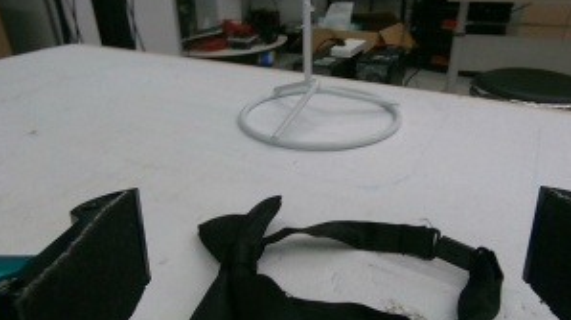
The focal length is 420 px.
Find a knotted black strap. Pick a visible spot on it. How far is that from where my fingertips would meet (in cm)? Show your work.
Where the fingertips would meet: pixel (323, 213), depth ~ 11.2 cm
Knotted black strap: pixel (248, 319), depth ~ 14.8 cm
Ahead = object depth - fingertip depth = 14.8 - 11.2 = 3.6 cm
Right of the fingertips ~ -2.4 cm
Down from the fingertips ~ 4.0 cm
Distance = sqrt(ahead**2 + right**2 + down**2) = sqrt(3.6**2 + (-2.4)**2 + 4.0**2) = 5.9 cm
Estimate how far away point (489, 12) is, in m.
2.185
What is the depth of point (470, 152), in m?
0.295
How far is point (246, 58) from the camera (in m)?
2.927
